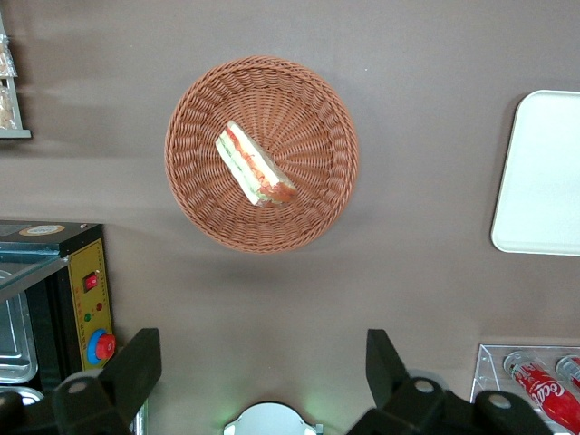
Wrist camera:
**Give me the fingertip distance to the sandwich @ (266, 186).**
roughly 0.320 meters

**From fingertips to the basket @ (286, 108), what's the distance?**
roughly 0.448 meters

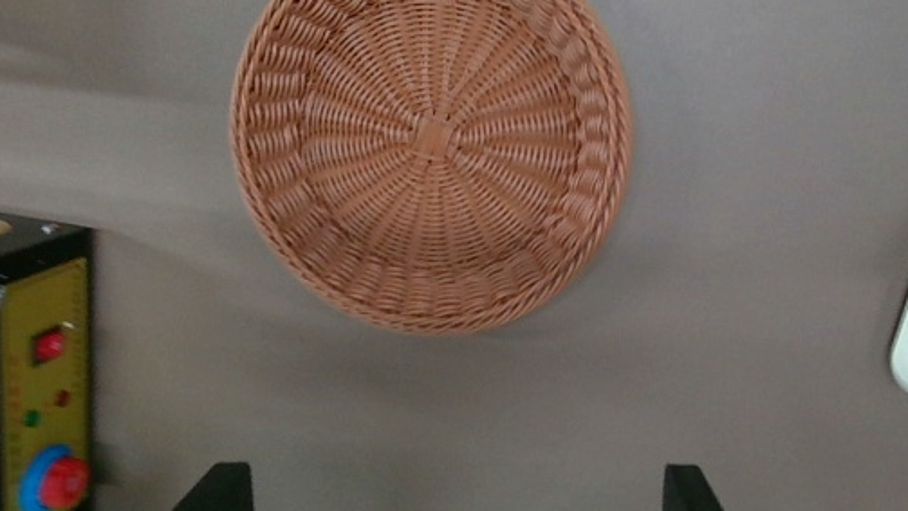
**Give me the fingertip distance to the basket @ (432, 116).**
roughly 0.412 meters

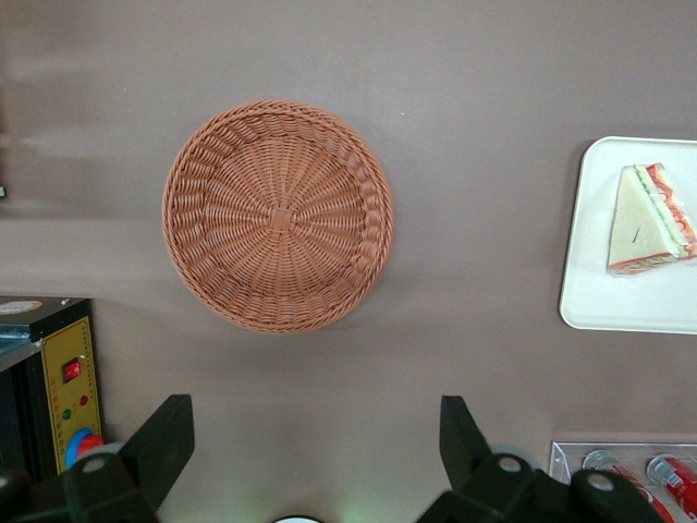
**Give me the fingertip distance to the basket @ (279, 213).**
roughly 0.433 meters

